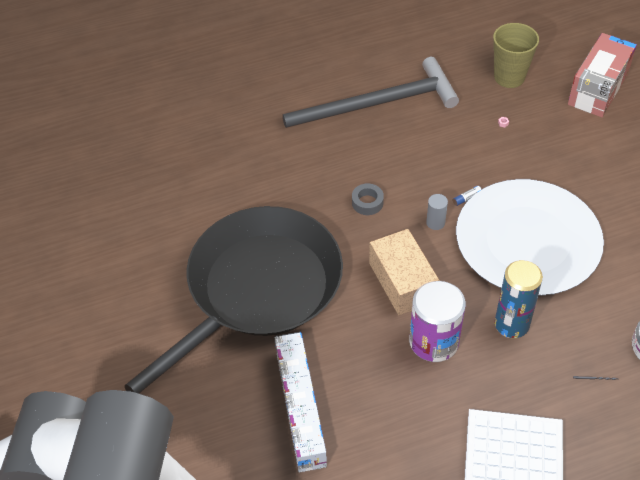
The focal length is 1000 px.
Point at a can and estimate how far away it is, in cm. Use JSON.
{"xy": [436, 321], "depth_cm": 138.7}
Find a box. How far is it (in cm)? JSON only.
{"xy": [601, 74], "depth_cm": 172.8}
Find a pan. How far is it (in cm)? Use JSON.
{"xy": [255, 278], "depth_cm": 156.7}
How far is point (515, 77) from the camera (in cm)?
178.8
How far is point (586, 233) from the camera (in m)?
1.595
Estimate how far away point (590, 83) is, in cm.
172.2
